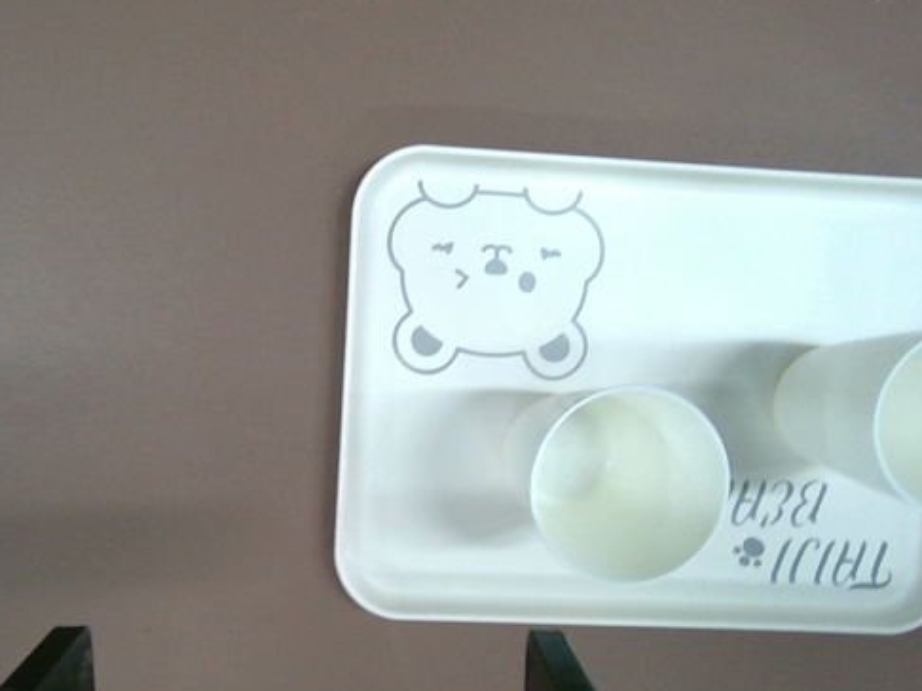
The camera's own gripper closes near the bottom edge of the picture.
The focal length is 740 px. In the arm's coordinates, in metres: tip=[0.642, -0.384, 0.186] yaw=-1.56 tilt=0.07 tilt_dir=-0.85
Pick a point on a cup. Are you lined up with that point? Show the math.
Cup: pixel (621, 469)
Spot straight below the gripper: (315, 503)
Error right in the image ≈ 0.148 m
Error up in the image ≈ 0.012 m
Image right, in the arm's axes = (cos(yaw), sin(yaw)) = (cos(-1.56), sin(-1.56)) = (0.011, -1.000)
Image up, in the arm's axes = (-sin(yaw), cos(yaw)) = (1.000, 0.011)
Move = error right * image right + error up * image up = 0.148 * (0.011, -1.000) + 0.012 * (1.000, 0.011) = (0.014, -0.148) m
New position = tip + move = (0.642, -0.384) + (0.014, -0.148) = (0.656, -0.532) m
Length of the move = sqrt(0.014^2 + (-0.148)^2) = 0.149 m
Lined up (within 0.02 m)? 0.149 >= 0.02, so no
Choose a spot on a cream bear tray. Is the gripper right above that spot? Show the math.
Cream bear tray: pixel (515, 278)
Spot straight below the gripper: (315, 503)
Error right in the image ≈ 0.098 m
Error up in the image ≈ 0.106 m
Image right, in the arm's axes = (cos(yaw), sin(yaw)) = (cos(-1.56), sin(-1.56)) = (0.011, -1.000)
Image up, in the arm's axes = (-sin(yaw), cos(yaw)) = (1.000, 0.011)
Move = error right * image right + error up * image up = 0.098 * (0.011, -1.000) + 0.106 * (1.000, 0.011) = (0.107, -0.097) m
New position = tip + move = (0.642, -0.384) + (0.107, -0.097) = (0.749, -0.481) m
Length of the move = sqrt(0.107^2 + (-0.097)^2) = 0.144 m
Lined up (within 0.02 m)? 0.144 >= 0.02, so no
